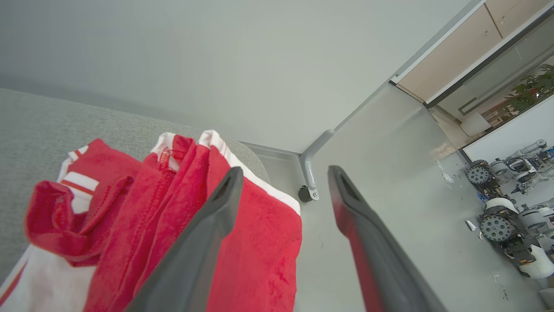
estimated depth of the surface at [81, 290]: 0.137 metres.
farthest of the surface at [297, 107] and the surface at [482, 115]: The surface at [482, 115].
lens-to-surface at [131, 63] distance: 0.456 metres.
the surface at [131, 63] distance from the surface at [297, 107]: 0.427 metres.
